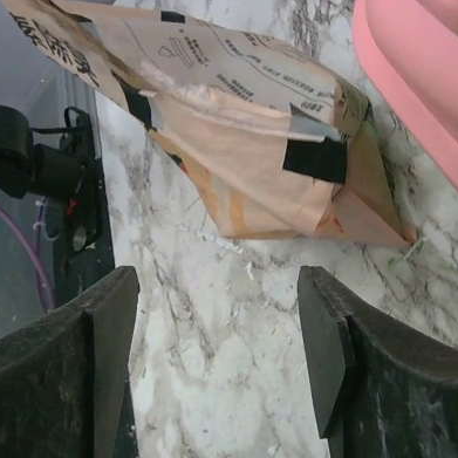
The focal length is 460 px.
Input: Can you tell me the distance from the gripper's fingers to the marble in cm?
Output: ~24.4 centimetres
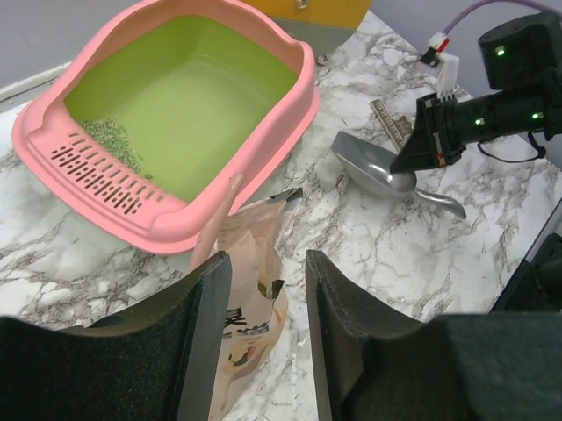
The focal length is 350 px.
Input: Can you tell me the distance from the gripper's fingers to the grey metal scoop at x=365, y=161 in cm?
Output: ~40.5 centimetres
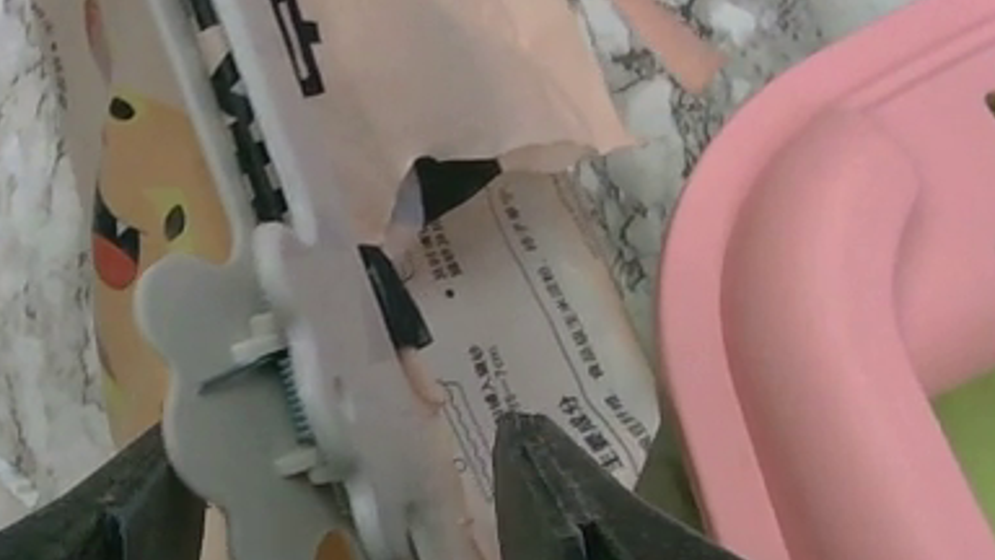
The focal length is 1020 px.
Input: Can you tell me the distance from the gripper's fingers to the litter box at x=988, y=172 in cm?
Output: ~14.2 centimetres
